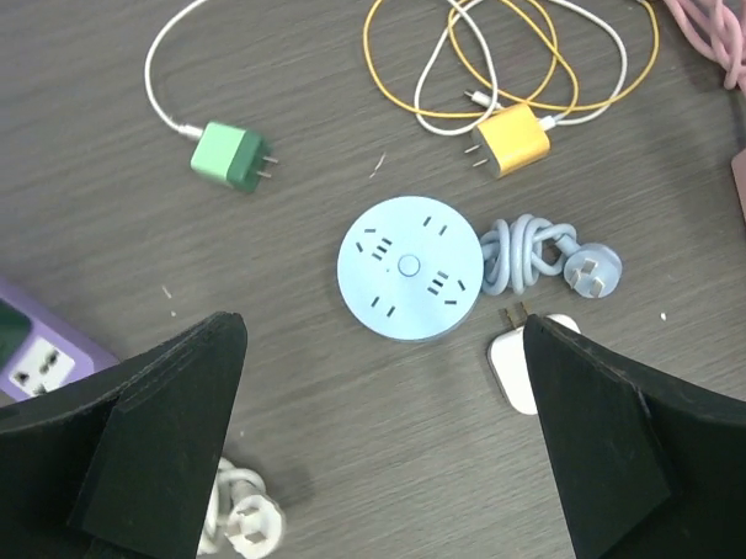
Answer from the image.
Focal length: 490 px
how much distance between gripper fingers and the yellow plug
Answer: Approx. 246 millimeters
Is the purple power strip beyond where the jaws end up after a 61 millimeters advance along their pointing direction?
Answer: Yes
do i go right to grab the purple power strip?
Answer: No
